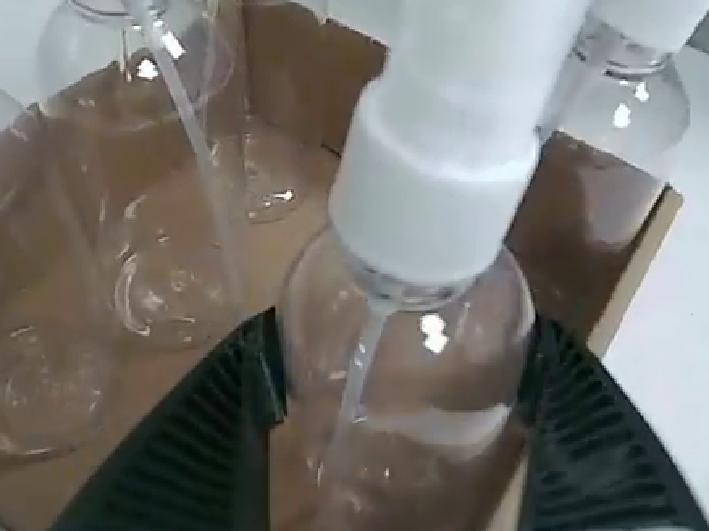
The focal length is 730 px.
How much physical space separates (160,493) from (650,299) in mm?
196

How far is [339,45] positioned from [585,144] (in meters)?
0.10

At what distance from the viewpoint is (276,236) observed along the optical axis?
0.24m

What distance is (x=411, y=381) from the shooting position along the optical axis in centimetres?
11.3

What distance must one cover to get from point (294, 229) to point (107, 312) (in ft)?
0.20

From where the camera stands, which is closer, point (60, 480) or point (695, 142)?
point (60, 480)

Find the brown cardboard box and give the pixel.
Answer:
[606, 244]

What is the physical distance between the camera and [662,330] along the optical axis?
0.23 m

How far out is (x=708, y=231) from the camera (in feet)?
0.86

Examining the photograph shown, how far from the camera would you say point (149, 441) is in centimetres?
9.7

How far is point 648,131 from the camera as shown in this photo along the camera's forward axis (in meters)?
0.16

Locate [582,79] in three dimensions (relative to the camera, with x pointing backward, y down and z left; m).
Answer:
(-0.154, -0.040, -0.049)

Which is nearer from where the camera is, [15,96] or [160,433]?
[160,433]

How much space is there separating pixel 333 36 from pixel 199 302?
3.59 inches

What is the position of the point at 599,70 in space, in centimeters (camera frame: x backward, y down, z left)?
(-15.1, -4.2, -5.2)

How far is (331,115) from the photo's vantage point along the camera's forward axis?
0.25 metres

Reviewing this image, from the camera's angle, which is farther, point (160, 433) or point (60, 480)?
point (60, 480)

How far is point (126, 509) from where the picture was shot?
0.09 m
